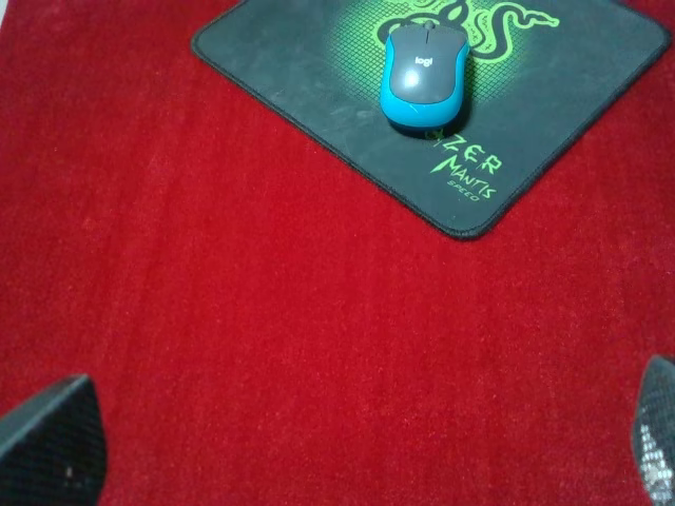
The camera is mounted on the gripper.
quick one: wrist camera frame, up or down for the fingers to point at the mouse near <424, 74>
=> up
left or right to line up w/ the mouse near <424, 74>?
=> right
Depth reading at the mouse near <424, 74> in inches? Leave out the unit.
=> 16.4
